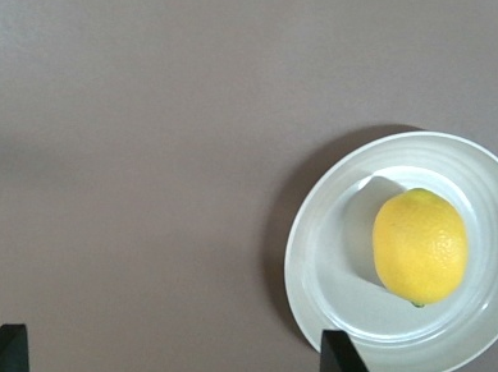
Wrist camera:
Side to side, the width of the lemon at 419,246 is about 6.1 cm.
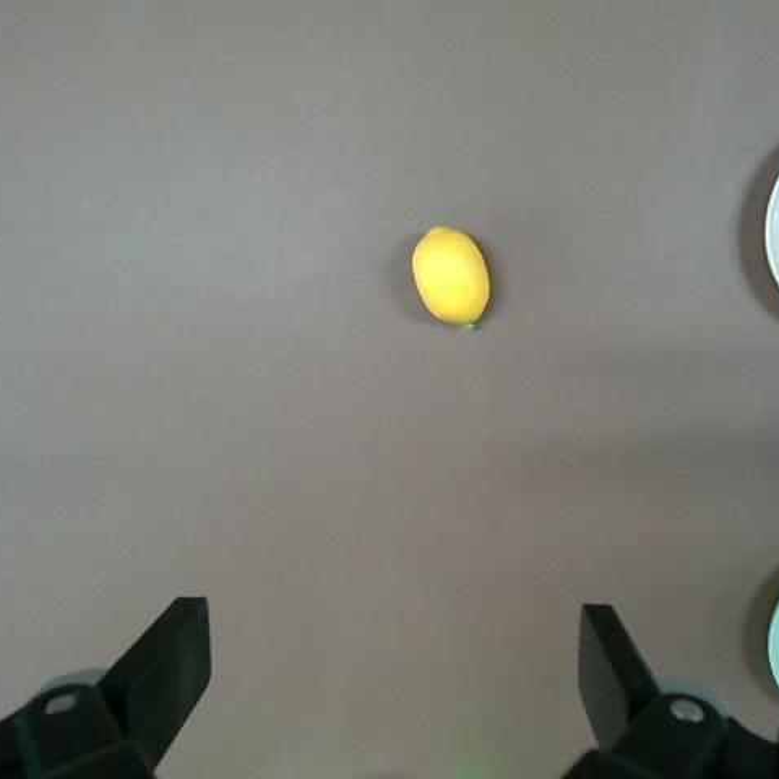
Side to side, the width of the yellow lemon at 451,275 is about 6.3 cm.
